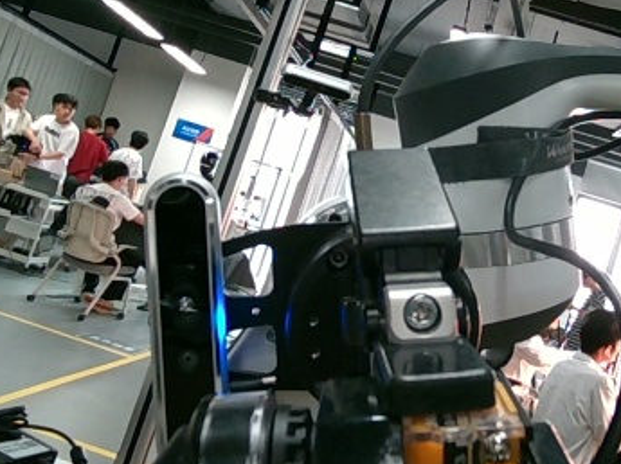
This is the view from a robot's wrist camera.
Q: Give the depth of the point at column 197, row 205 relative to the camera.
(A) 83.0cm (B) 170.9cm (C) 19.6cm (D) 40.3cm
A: (C)
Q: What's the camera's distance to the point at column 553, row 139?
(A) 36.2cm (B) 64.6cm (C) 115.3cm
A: (A)
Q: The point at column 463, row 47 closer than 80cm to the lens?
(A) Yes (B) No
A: (A)
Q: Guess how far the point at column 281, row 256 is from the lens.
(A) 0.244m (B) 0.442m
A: (A)
